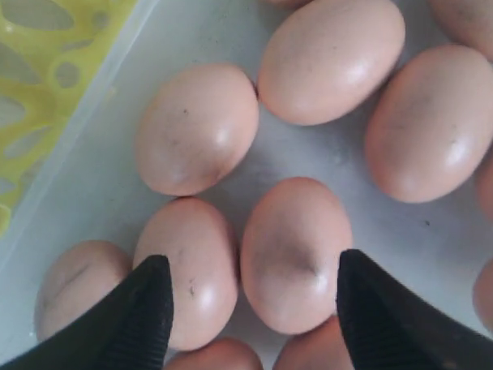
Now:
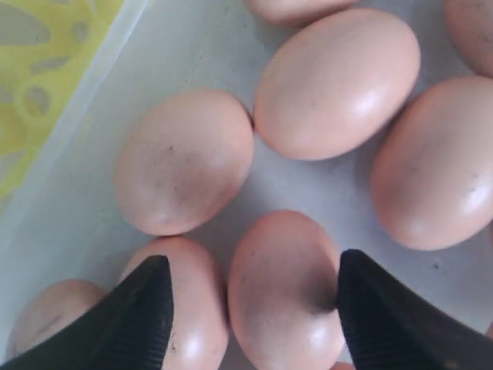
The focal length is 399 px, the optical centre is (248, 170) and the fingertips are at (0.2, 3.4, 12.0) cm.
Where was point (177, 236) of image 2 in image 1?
[193, 197]
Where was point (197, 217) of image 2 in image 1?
[210, 180]
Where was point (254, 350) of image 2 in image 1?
[261, 306]
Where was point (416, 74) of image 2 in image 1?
[401, 44]
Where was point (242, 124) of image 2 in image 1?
[248, 94]
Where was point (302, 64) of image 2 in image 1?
[299, 37]
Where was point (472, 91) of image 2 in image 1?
[450, 57]
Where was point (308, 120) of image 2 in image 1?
[306, 87]
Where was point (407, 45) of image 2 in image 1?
[392, 19]
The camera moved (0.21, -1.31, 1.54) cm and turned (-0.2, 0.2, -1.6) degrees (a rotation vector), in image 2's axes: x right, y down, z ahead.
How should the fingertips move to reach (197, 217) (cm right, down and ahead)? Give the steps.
Match in image 1: (210, 180)
Lens distortion: small
With the camera's turn undone = (210, 180) rotated by (0.2, -0.2, 1.6) degrees = (208, 178)
Disparity in y = 178 − 217 = -39 px
Pixels from centre = 178 − 170 = 8 px
Depth = (focal length × move down − pixels from centre × move ahead) / disparity = (399 × (-1.31) − 8 × 1.54) / (-39) = (-522.69 − 12.32) / (-39) = -535.01 / (-39) = 13.7 cm
Right of the camera = (x − centre x) × depth / focal length = (197 − 248) × 13.7 / 399 = -1.8 cm
Down from the camera = (y − centre y) × depth / focal length = (217 − 170) × 13.7 / 399 = 1.6 cm
From the fingertips = (right, down, depth) − fingertips = (-1.8, 1.6, 13.7) − (0.2, 3.4, 12.0) = (-2.0, -1.8, 1.7) cm
Between the fingers? no
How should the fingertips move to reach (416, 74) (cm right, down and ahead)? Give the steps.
Match in image 1: (401, 44)
Lens distortion: small
With the camera's turn undone = (401, 44) rotated by (0.2, -0.2, 1.6) degrees = (403, 47)
Disparity in y = 47 − 74 = -27 px
Pixels from centre = 47 − 170 = -123 px
Depth = (focal length × move down − pixels from centre × move ahead) / disparity = (399 × (-1.31) − (-123) × 1.54) / (-27) = (-522.69 − (-189.42)) / (-27) = -333.27 / (-27) = 12.3 cm
Right of the camera = (x − centre x) × depth / focal length = (416 − 248) × 12.3 / 399 = 5.2 cm
Down from the camera = (y − centre y) × depth / focal length = (74 − 170) × 12.3 / 399 = -3.0 cm
From the fingertips = (right, down, depth) − fingertips = (5.2, -3.0, 12.3) − (0.2, 3.4, 12.0) = (5.0, -6.4, 0.3) cm
Between the fingers? no
